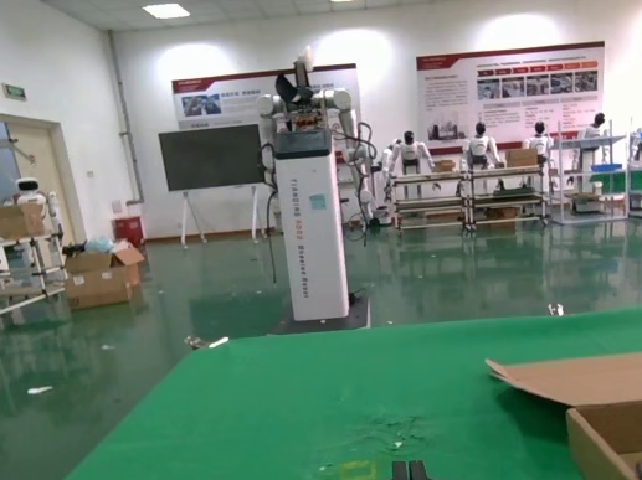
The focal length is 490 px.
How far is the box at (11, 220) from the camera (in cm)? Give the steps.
Real size ≈ 28.2 cm
Opposite edges: (11, 206), (13, 238)
Size in the image = √((13 − 11)² + (238 − 206)²) = 32 px
Distance from the camera = focal length × real size / size in the image = 490 × 28.2 / 32 = 431.8 cm
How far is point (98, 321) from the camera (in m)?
3.725
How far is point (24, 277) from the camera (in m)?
4.575
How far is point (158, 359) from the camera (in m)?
2.950
